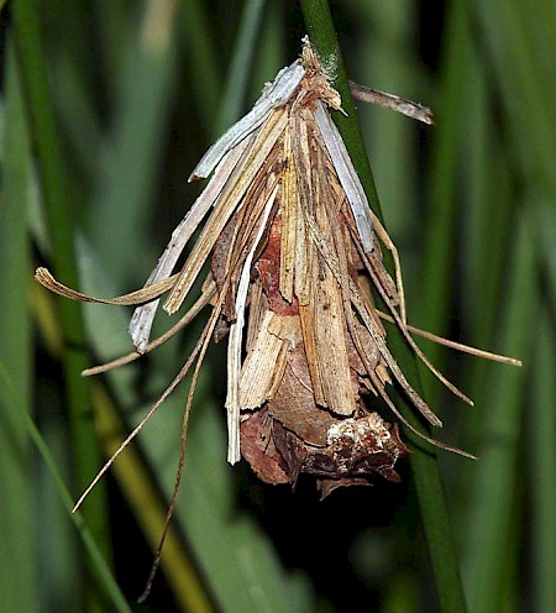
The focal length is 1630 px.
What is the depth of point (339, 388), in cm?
12.1
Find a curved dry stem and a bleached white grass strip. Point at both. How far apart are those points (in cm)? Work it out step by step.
Curved dry stem: pixel (179, 464), depth ≈ 12.5 cm
Bleached white grass strip: pixel (239, 341), depth ≈ 12.4 cm
Gap across the image ≈ 1.0 cm
Depth gap = 12.5 − 12.4 = 0.1 cm
Total distance = √(gap across the image² + depth gap²) = √(1.0² + 0.1²) = 1.0 cm
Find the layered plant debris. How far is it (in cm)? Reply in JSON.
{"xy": [289, 294], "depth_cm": 11.9}
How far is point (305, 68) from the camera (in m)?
0.117
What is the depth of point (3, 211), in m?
0.156
